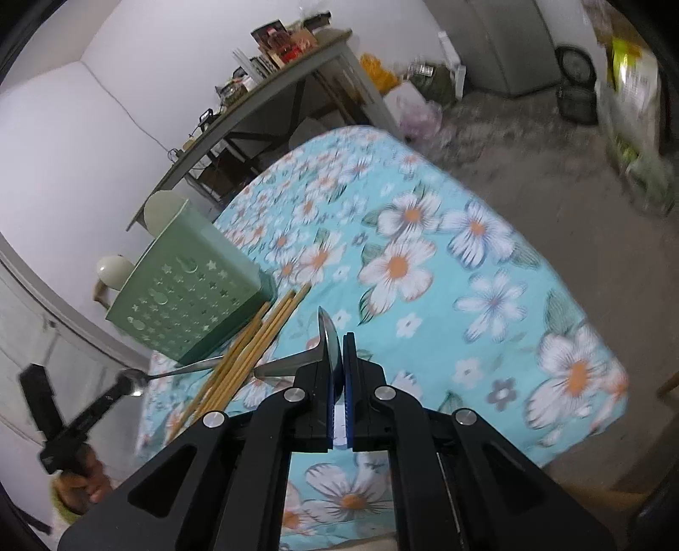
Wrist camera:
- How far does pixel (313,112) lie from the point of view of this shot, in centimetres? A rough figure will do. Write numbers in words.
- one hundred forty-nine centimetres
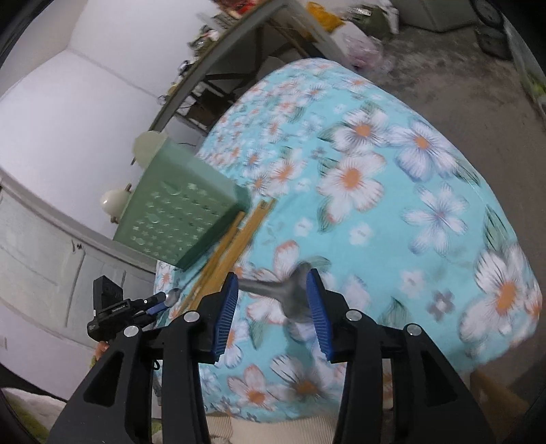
- How far does pixel (402,343) lie from the point of view of this shot, in centimetres? A rough figure will do. Write numbers in words.
- six centimetres
